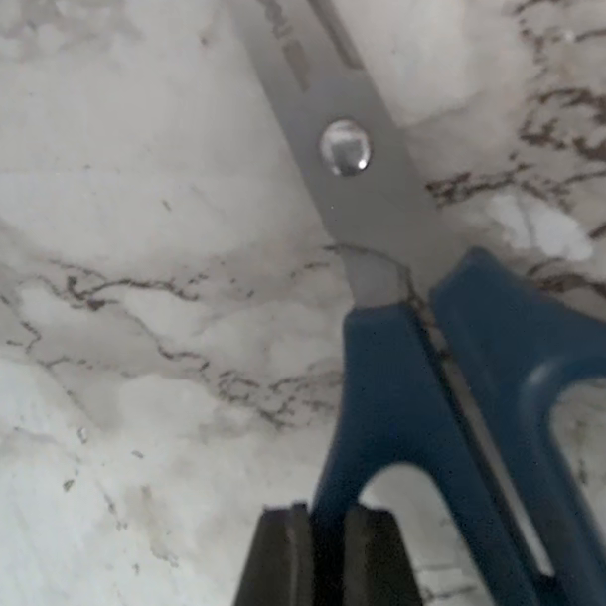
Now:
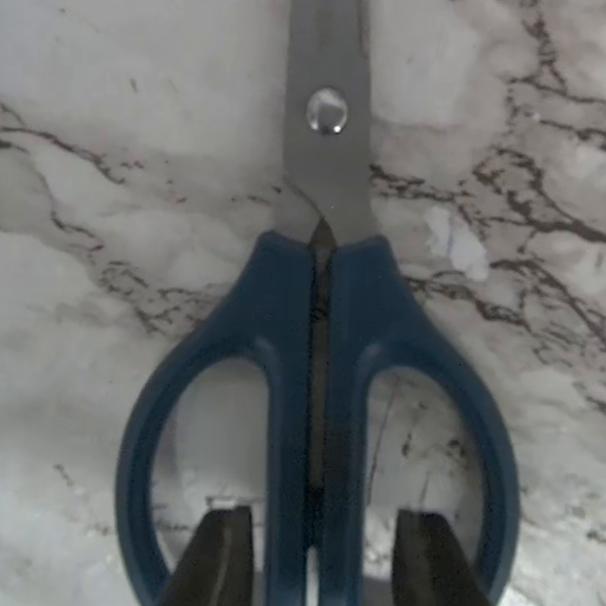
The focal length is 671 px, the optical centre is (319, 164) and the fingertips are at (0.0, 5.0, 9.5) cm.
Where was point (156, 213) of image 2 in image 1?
[236, 315]
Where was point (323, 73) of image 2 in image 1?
[320, 108]
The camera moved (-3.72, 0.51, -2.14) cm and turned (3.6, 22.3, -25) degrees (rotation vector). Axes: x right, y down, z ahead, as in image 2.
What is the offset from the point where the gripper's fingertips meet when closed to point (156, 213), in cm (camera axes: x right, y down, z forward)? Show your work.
Match in image 1: (236, 315)
Lens distortion: small
With the camera's turn undone = (236, 315) rotated by (-3.6, -22.3, 25) degrees = (-134, 265)
Shift in x = -134 - 156 = -290 px
Pixels from centre = -134 - 319 = -453 px
Depth = (focal length * move right - pixels from centre * move ahead) / shift = (671 * (-3.72) - (-453) * (-2.14)) / (-290) = (-2496.12 - 969.42) / (-290) = -3465.54 / (-290) = 12.0 cm
Right of the camera = (x - centre x) * depth / focal length = (156 - 319) * 12.0 / 671 = -2.9 cm
Down from the camera = (y - centre y) * depth / focal length = (213 - 164) * 12.0 / 671 = 0.9 cm
Offset = (right, down, depth) - fingertips = (-2.9, 0.9, 12.0) - (0.0, 5.0, 9.5) = (-2.9, -4.1, 2.5) cm
Would closing now pinch that exact spot? no
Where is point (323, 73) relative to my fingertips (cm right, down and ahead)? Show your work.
Match in image 1: (320, 108)
Lens distortion: small
With the camera's turn undone = (320, 108) rotated by (-3.6, -22.3, 25) degrees = (71, 94)
Shift in x = 71 - 323 = -252 px
Pixels from centre = 71 - 319 = -248 px
Depth = (focal length * move right - pixels from centre * move ahead) / shift = (671 * (-3.72) - (-248) * (-2.14)) / (-252) = (-2496.12 - 530.72) / (-252) = -3026.84 / (-252) = 12.0 cm
Right of the camera = (x - centre x) * depth / focal length = (323 - 319) * 12.0 / 671 = 0.1 cm
Down from the camera = (y - centre y) * depth / focal length = (73 - 164) * 12.0 / 671 = -1.6 cm
Offset = (right, down, depth) - fingertips = (0.1, -1.6, 12.0) - (0.0, 5.0, 9.5) = (0.1, -6.6, 2.5) cm
Would closing now pinch that exact spot? no
